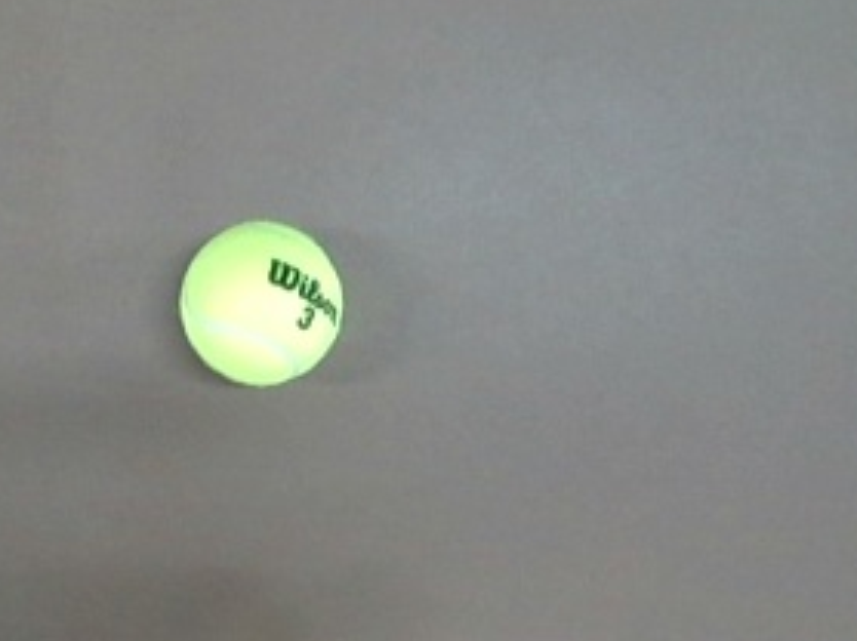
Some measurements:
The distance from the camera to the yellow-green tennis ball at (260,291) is 18.6 inches.
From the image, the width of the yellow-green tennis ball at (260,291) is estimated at 2.6 inches.
